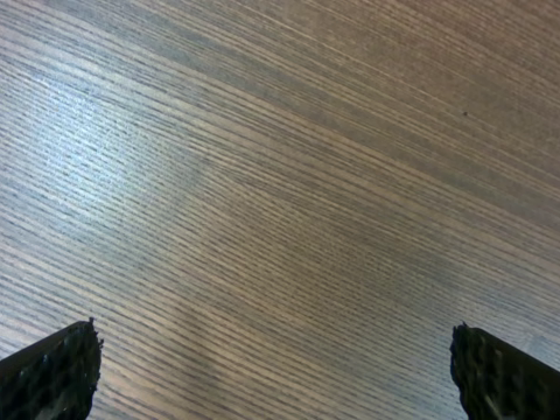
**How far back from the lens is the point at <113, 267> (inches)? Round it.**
6 in.

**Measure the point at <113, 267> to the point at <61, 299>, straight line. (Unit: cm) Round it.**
2 cm.

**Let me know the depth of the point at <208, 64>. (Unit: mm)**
160 mm.

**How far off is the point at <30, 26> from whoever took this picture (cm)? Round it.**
15 cm.

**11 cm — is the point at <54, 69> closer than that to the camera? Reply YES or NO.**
NO.

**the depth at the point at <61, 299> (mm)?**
147 mm.

